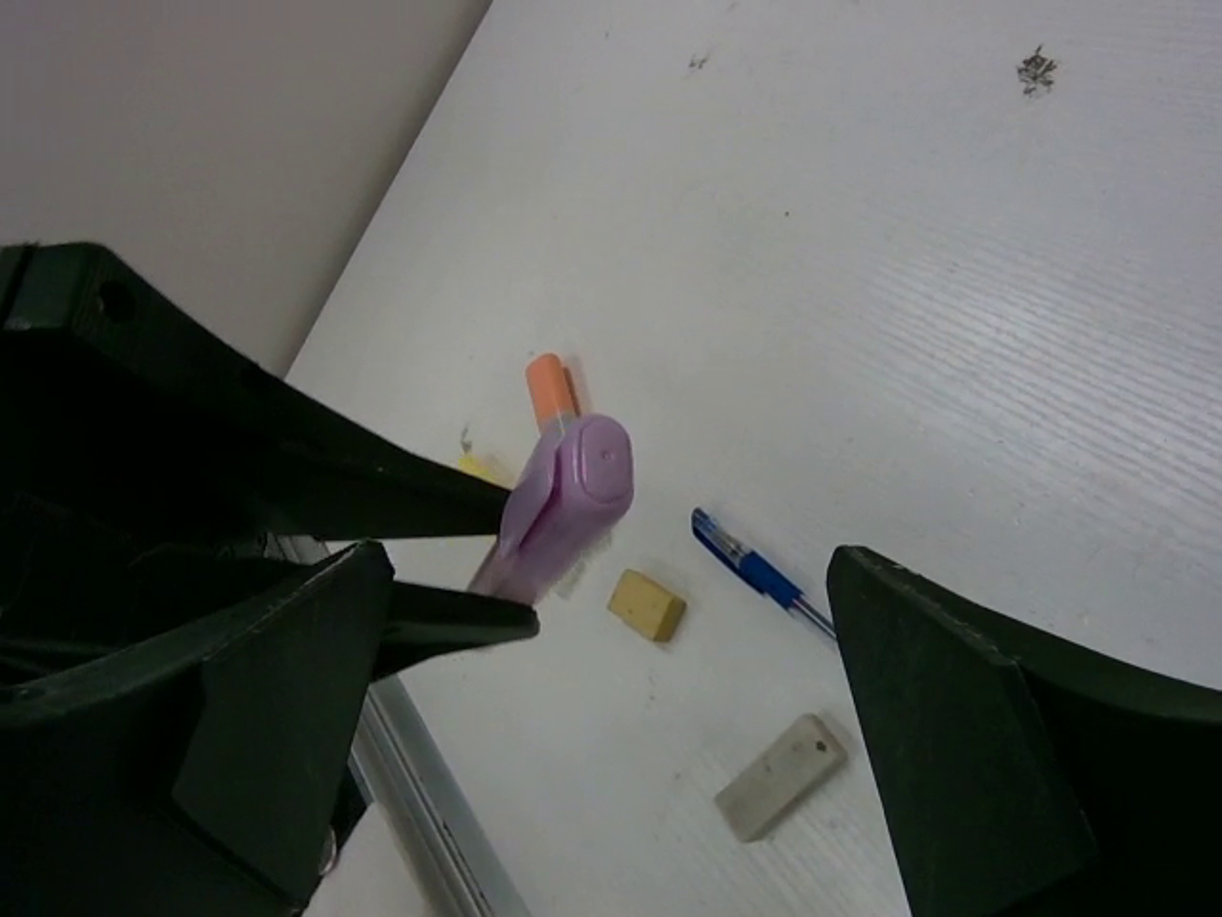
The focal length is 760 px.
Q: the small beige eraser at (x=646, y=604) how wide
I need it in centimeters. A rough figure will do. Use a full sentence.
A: The small beige eraser at (x=646, y=604) is approximately 3 cm in width.
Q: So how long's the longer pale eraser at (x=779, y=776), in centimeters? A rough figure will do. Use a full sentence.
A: The object referred to as the longer pale eraser at (x=779, y=776) is roughly 6 cm long.
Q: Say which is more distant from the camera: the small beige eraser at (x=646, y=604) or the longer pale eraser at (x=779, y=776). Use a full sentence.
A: Of the small beige eraser at (x=646, y=604) and the longer pale eraser at (x=779, y=776), the one sitting further away is the small beige eraser.
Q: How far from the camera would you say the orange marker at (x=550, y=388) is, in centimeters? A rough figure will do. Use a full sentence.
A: The distance between the lens and the orange marker at (x=550, y=388) is 42 cm.
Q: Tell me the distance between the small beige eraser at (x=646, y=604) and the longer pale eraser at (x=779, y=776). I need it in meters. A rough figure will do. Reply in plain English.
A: Straight-line distance, the small beige eraser at (x=646, y=604) to the longer pale eraser at (x=779, y=776): 0.09 m.
